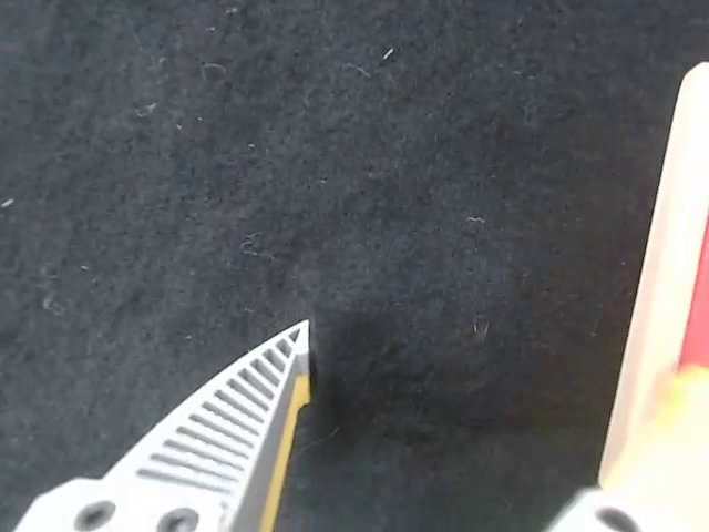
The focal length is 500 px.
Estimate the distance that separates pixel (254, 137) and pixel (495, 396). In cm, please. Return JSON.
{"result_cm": 10.0}
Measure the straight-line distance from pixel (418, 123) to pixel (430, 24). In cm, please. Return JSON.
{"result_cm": 3.1}
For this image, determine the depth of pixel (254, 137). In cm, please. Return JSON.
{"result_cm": 14.7}
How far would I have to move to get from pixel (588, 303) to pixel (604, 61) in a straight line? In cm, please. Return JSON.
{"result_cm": 7.3}
